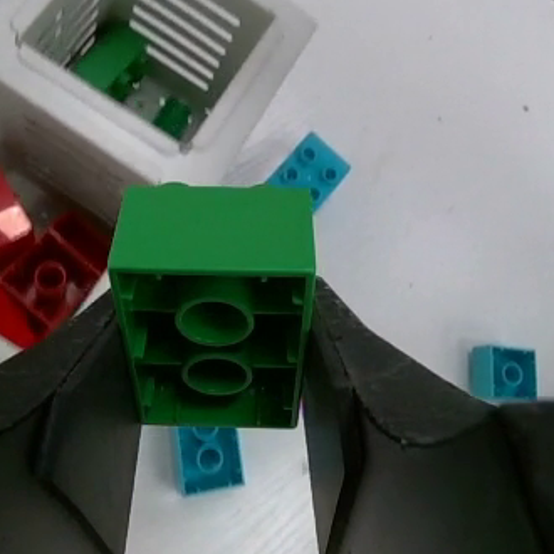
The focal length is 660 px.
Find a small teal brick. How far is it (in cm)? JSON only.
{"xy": [314, 167], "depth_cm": 36.5}
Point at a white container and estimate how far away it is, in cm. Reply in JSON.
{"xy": [0, 103], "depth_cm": 25.3}
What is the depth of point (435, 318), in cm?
40.3
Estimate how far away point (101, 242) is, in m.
0.309
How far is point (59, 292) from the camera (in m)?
0.284
